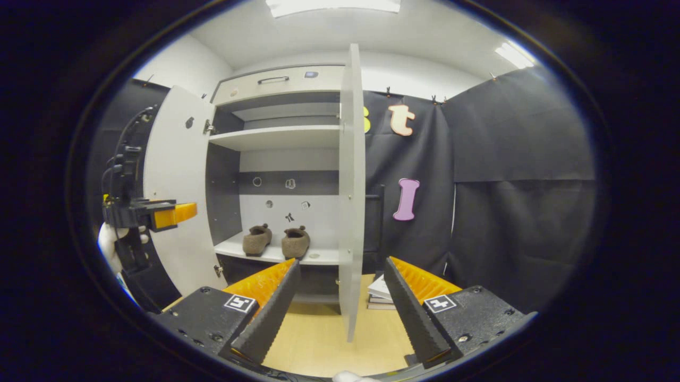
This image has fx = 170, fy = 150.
The range from the camera to the shoes @ column 295, row 245 is 47.8 cm.
From where the picture was taken, the spot at column 315, row 164 is about 75.8 cm away.
Checking the spot at column 337, row 97 against the spot at column 363, row 294, the farther from the camera turns out to be the spot at column 363, row 294.
Between the spot at column 467, row 171 and the spot at column 411, row 303, the one that comes first in depth is the spot at column 411, row 303.
The depth of the spot at column 436, row 125 is 104.0 cm.
